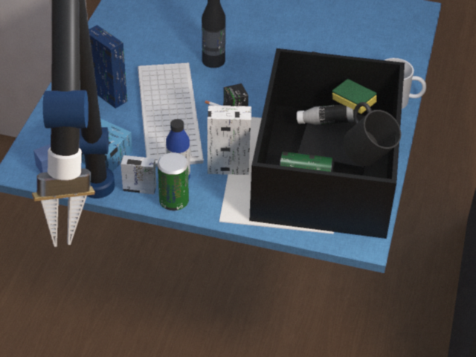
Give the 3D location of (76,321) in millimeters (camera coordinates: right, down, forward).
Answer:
(-479, 426, 3080)

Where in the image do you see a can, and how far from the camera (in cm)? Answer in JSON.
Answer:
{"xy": [173, 181], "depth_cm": 221.3}

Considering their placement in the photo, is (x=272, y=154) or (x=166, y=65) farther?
(x=166, y=65)

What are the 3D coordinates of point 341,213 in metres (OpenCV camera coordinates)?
(0.219, 0.074, 2.199)

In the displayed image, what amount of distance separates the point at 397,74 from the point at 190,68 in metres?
0.54

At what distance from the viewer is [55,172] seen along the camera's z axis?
1.63m

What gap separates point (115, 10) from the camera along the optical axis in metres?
2.81

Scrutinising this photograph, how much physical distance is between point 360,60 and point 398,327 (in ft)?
3.33

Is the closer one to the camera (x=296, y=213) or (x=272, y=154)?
(x=296, y=213)

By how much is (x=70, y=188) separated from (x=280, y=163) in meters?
0.74

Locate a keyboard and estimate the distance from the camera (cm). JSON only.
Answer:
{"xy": [166, 105], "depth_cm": 250.7}

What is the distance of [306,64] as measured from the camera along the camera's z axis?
2429mm

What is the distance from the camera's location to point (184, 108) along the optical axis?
2.50 metres

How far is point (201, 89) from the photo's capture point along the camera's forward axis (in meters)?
2.58

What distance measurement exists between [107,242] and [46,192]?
1.68 m

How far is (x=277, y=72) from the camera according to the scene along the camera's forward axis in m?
2.40

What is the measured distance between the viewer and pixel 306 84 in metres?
2.47

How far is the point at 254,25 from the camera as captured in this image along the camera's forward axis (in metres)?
2.77

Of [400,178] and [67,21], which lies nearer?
[67,21]
